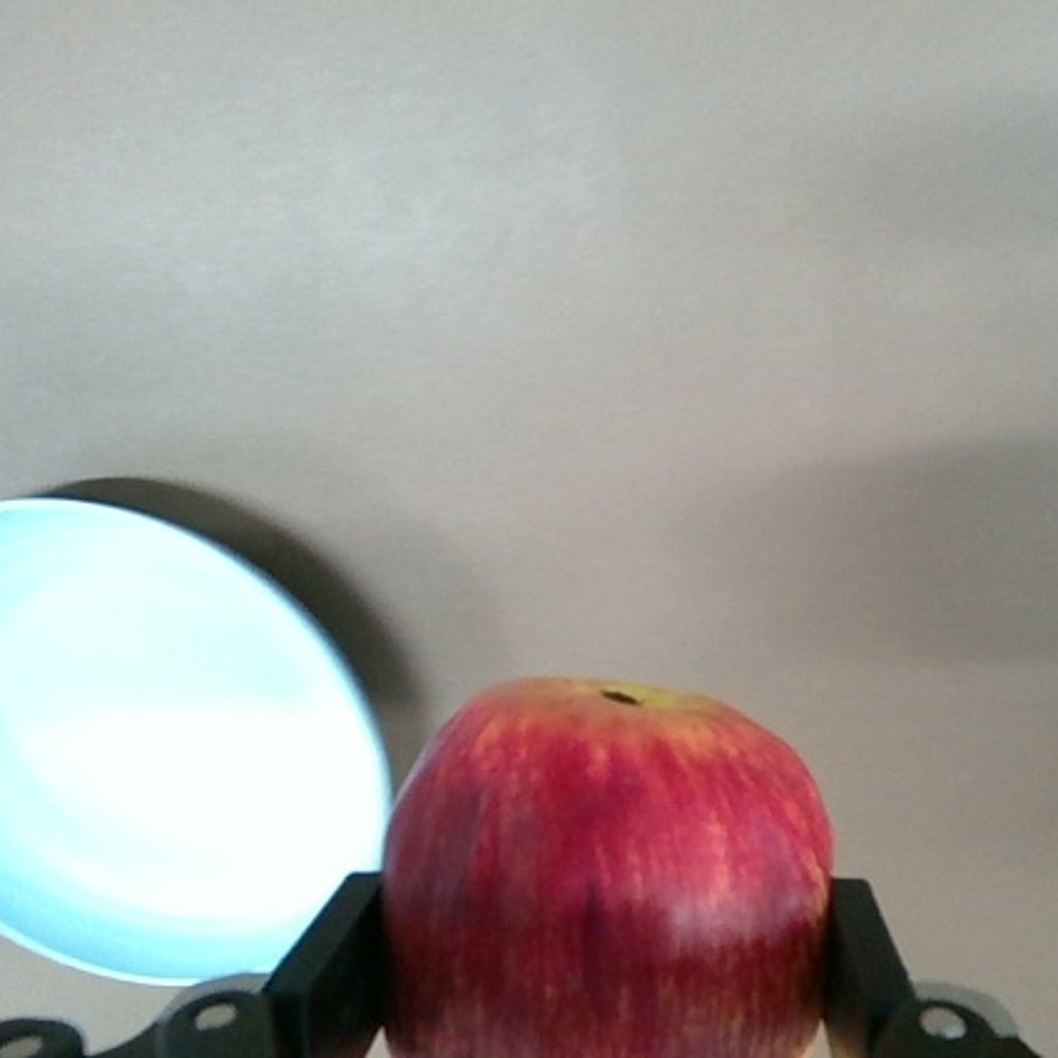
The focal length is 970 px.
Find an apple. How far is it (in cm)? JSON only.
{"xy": [606, 857], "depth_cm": 13.2}
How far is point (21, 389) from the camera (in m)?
0.313
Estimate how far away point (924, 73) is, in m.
0.260
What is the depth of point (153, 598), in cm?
32.8
